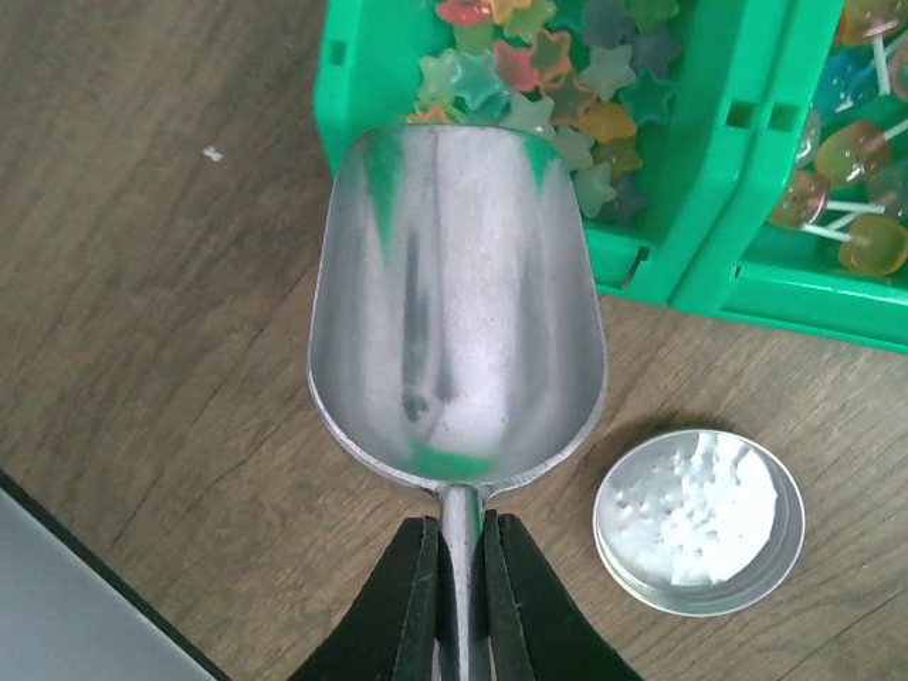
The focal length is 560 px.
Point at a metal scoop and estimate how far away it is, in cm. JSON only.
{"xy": [458, 341], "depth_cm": 11.3}
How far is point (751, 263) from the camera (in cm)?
17.9
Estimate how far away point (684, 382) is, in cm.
23.5
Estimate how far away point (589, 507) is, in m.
0.25
